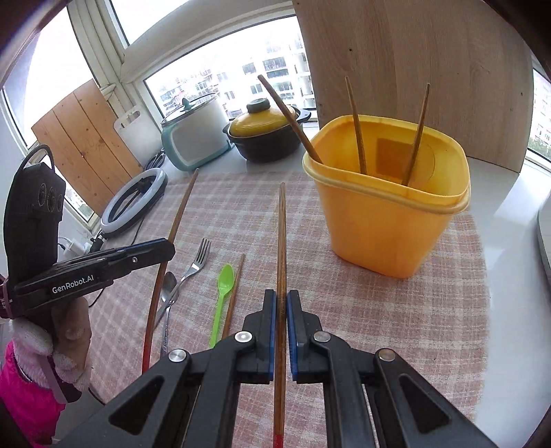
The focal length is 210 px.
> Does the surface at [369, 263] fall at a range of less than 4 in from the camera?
No.
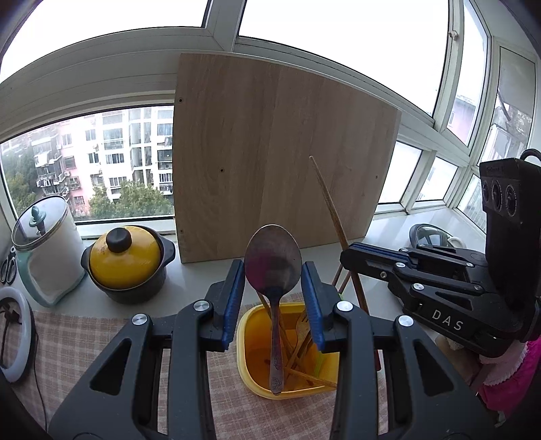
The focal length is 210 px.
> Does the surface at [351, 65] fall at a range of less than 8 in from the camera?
No.
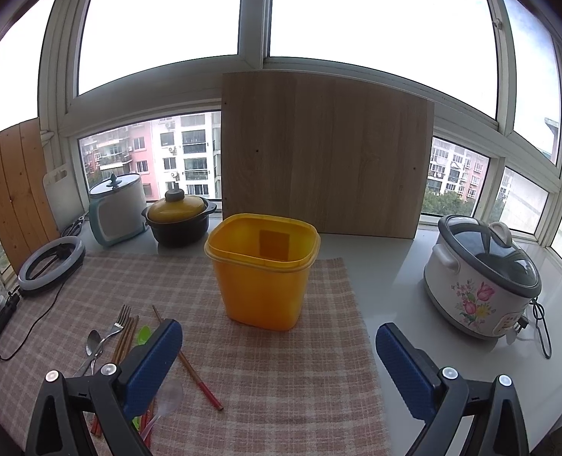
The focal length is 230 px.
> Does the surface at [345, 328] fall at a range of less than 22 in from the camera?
Yes.
